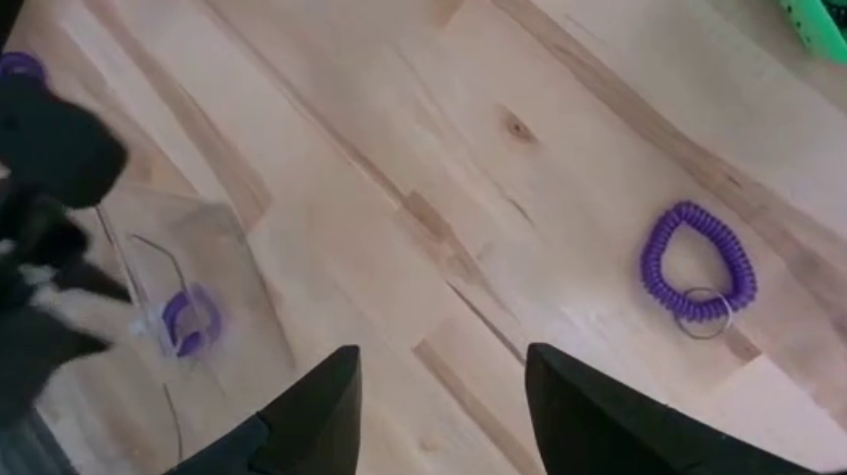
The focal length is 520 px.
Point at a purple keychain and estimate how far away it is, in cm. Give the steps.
Position in the image: (696, 311)
Edges: (654, 226), (737, 310)
Span in pixels = √((737 - 654)² + (310 - 226)²) = 118 px
Actual span ≈ 5.2 cm
Depth = focal length × actual span / span in pixels = 520 × 5.2 / 118 = 22.9 cm
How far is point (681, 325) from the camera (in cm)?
24.4
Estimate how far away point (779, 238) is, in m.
0.225
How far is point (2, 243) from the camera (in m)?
0.222
